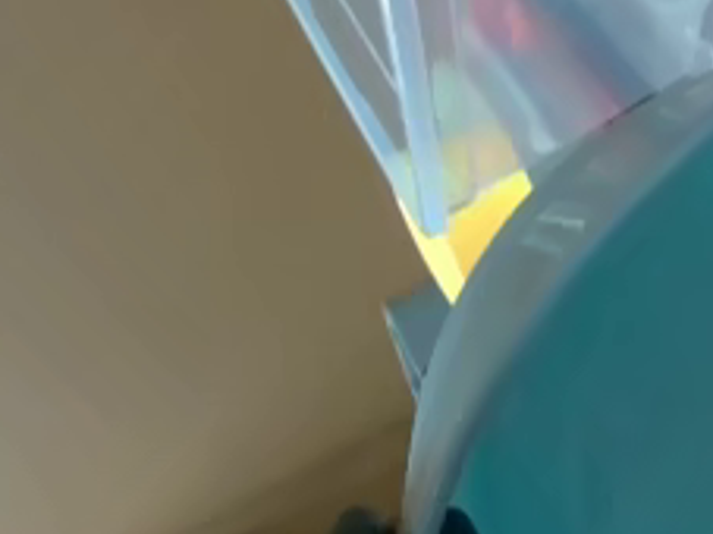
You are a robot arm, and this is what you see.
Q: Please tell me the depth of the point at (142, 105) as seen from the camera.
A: 724 millimeters
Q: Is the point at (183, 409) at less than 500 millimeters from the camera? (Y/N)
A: N
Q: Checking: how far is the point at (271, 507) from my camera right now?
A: 1401 millimeters
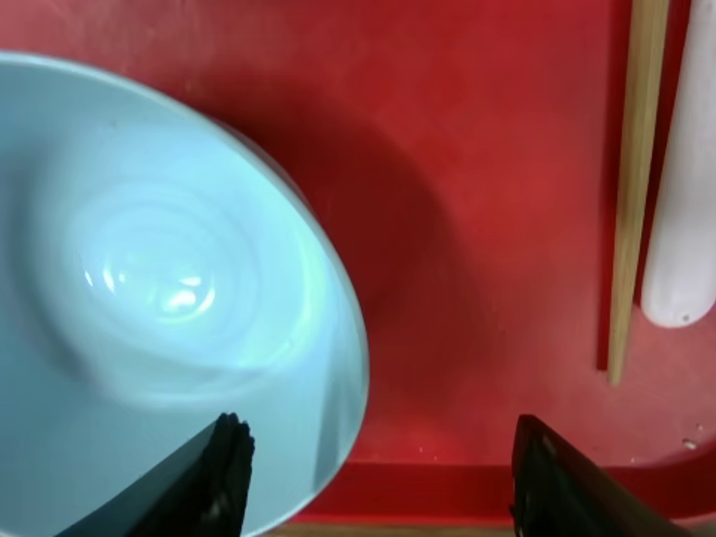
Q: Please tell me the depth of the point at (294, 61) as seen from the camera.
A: 119 millimeters
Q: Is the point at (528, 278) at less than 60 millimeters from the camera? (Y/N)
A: N
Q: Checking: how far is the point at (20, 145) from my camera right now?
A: 118 millimeters
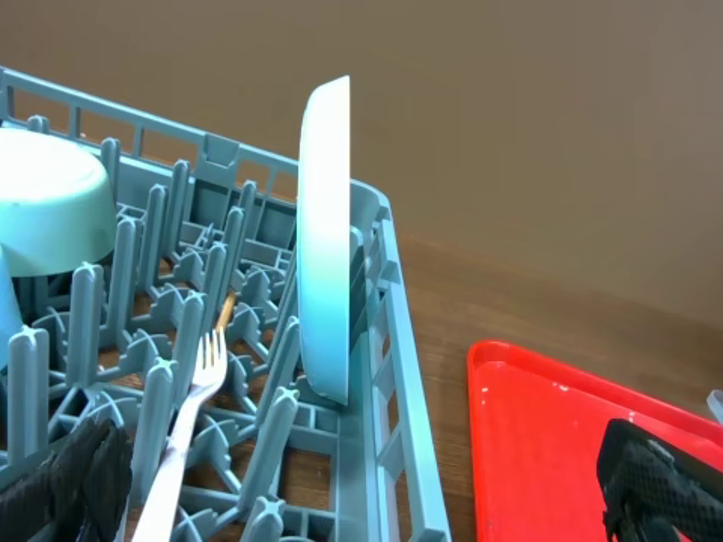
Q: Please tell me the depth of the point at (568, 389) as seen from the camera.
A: 450 millimeters
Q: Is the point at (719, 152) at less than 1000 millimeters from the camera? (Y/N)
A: Y
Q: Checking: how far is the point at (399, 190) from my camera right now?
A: 613 millimeters
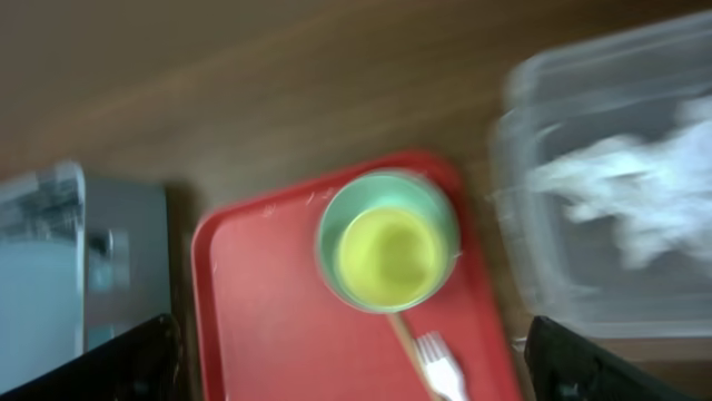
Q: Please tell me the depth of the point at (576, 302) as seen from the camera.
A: 297 millimeters
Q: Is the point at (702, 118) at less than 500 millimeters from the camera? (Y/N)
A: Y
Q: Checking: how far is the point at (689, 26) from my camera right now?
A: 226 millimeters
